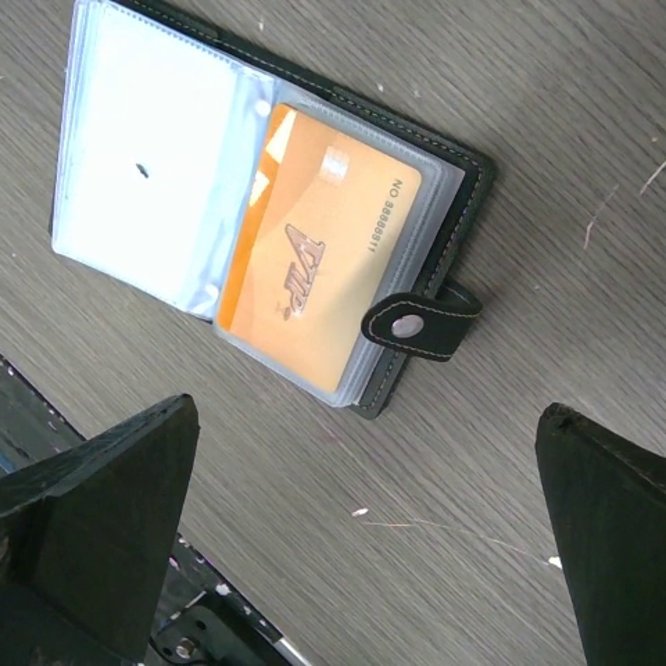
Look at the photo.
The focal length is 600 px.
Input: Would you say the card holder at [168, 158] is less than 200 mm from the gripper's fingertips?
Output: yes
Input: Would you say the yellow card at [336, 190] is less than 190 mm from the gripper's fingertips?
Output: yes
